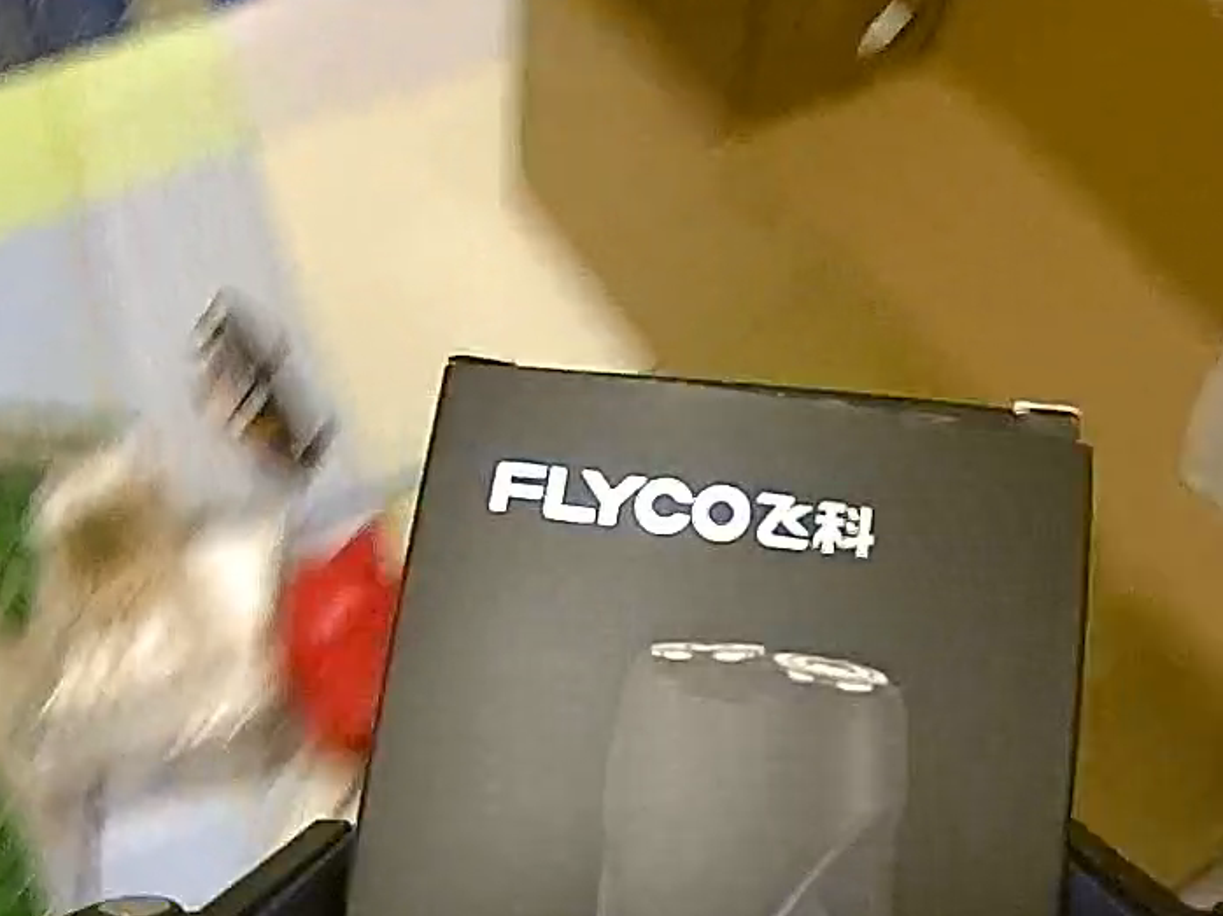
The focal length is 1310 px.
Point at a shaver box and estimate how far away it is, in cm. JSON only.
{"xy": [692, 874], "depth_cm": 12.0}
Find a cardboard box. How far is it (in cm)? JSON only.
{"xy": [887, 116], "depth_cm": 53.0}
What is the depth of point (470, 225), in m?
0.473
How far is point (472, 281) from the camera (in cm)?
46.0
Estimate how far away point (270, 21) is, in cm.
52.2
